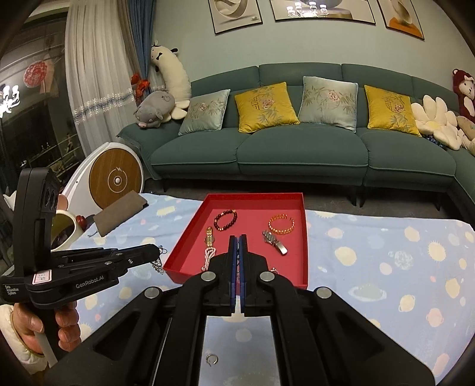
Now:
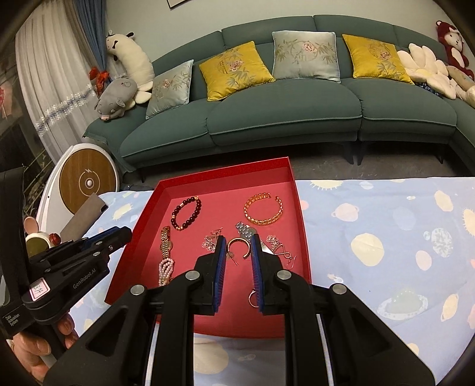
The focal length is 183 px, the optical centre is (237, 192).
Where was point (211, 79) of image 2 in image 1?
[244, 112]
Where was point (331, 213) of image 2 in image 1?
[325, 232]
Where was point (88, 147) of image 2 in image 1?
[122, 148]
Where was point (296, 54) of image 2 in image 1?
[321, 101]
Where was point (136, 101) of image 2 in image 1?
[172, 116]
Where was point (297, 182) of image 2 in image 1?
[306, 211]
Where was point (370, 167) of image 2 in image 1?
[371, 210]
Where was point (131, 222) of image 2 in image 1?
[175, 221]
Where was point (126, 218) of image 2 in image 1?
[170, 216]
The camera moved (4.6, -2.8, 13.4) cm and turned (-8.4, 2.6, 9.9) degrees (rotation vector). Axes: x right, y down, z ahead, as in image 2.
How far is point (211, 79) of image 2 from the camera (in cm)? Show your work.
Same point in image 1: (244, 112)
Lens distortion: too large to triangulate
Depth ≈ 98.2 cm
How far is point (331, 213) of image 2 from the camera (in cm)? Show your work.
Same point in image 1: (325, 232)
Lens distortion: too large to triangulate
Depth ≈ 22.6 cm
